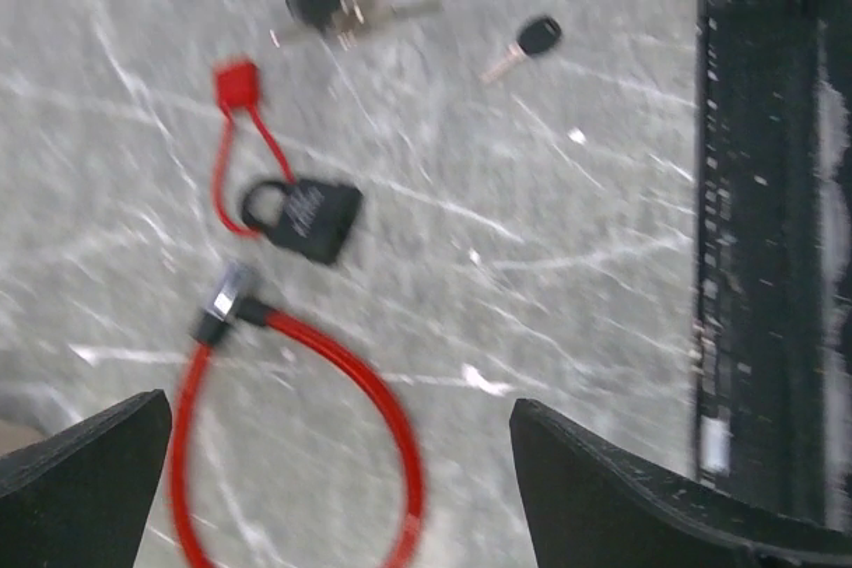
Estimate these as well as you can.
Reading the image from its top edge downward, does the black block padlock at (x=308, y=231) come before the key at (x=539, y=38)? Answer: no
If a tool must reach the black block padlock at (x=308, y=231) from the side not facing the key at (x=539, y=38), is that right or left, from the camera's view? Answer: left
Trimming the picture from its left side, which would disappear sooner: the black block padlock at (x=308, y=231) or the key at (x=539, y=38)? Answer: the black block padlock
